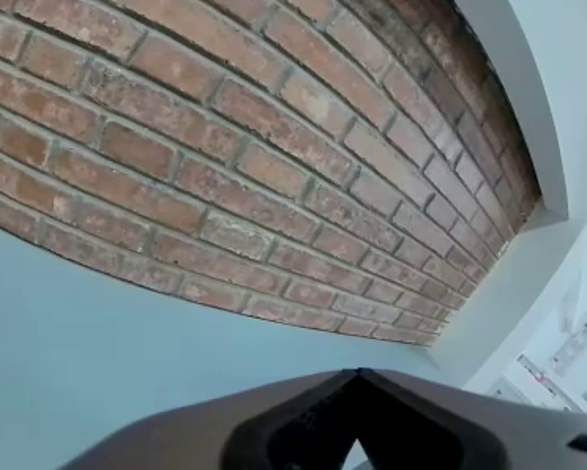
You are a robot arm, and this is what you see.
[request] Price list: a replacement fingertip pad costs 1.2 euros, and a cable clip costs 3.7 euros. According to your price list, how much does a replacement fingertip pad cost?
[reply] A replacement fingertip pad costs 1.2 euros.
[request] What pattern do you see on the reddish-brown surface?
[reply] It has staggered rows of rectangles separated by greyish lines.
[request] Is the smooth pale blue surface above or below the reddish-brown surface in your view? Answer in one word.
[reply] Below
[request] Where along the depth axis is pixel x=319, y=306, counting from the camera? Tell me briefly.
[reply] The depth is 49.5 centimeters.
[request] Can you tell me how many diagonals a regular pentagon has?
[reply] A regular pentagon has five diagonals.
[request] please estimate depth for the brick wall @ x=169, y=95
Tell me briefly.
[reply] Somewhere near 28.6 centimeters.
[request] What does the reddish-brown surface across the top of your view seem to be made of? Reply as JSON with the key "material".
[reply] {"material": "brick"}
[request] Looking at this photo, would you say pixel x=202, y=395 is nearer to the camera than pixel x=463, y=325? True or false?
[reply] true
